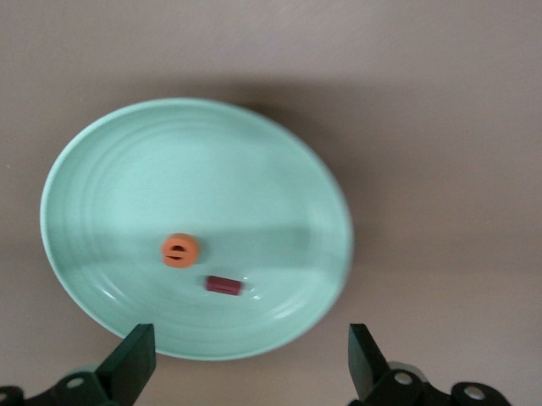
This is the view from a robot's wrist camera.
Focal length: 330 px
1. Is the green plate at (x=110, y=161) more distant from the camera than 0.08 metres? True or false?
True.
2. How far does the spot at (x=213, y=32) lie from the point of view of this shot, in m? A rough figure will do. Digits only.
0.18
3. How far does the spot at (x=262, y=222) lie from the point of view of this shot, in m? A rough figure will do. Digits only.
0.23
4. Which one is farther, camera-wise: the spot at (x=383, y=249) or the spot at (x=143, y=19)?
spot at (x=383, y=249)
